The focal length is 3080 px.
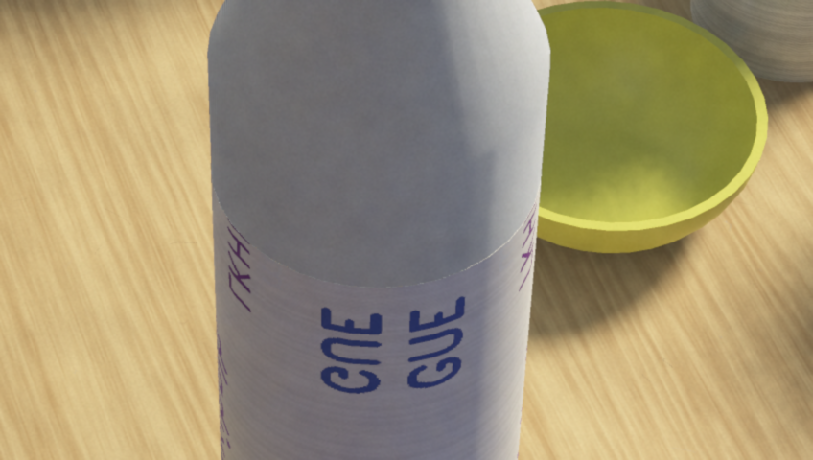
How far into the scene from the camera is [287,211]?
0.673m

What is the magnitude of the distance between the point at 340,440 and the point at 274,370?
2.4 centimetres

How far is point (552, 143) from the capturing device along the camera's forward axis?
91.5 centimetres

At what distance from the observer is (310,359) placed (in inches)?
27.83

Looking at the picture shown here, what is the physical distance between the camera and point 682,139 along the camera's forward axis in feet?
3.001

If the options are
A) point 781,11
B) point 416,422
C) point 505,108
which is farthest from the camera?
point 781,11

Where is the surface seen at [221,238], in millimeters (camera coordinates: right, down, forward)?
(-42, 2, 706)

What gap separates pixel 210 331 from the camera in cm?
86.9

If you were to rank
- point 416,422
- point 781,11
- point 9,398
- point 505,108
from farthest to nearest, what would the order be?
point 781,11 > point 9,398 > point 416,422 > point 505,108

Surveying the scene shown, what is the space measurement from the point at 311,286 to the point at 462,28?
0.246 feet

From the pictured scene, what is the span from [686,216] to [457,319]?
0.578ft

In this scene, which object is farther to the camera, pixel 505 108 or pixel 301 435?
pixel 301 435

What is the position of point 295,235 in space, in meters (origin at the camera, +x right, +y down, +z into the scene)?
(-0.024, 0.001, 0.677)

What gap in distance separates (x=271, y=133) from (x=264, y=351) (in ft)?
0.242

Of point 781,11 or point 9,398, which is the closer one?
point 9,398

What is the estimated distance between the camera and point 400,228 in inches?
26.35

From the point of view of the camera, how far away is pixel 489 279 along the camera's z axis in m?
0.697

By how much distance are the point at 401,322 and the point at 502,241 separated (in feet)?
0.096

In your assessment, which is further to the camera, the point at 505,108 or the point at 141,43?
the point at 141,43

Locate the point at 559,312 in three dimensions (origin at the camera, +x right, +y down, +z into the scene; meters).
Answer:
(0.044, 0.024, 0.877)

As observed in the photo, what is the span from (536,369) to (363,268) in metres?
0.192

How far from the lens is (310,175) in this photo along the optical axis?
0.661m

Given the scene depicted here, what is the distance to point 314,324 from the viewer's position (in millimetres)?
697
